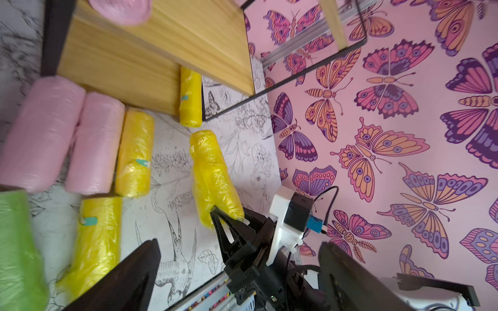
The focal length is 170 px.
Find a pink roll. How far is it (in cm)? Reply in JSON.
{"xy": [90, 173], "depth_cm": 24.4}
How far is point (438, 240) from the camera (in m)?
0.50
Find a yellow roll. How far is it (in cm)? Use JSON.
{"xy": [137, 136], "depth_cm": 29.7}
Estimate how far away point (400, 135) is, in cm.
55.7
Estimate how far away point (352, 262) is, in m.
0.08
